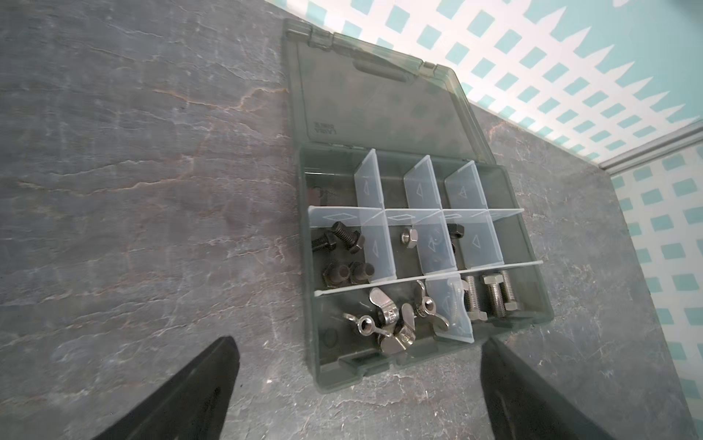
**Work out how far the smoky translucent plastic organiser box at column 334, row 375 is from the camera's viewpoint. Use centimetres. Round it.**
20 centimetres

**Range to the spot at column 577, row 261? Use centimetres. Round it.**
44 centimetres

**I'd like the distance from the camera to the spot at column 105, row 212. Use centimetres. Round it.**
20 centimetres

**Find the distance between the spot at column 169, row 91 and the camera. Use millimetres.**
251 millimetres

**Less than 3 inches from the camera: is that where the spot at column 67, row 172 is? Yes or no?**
No

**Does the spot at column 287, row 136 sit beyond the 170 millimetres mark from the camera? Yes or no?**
Yes

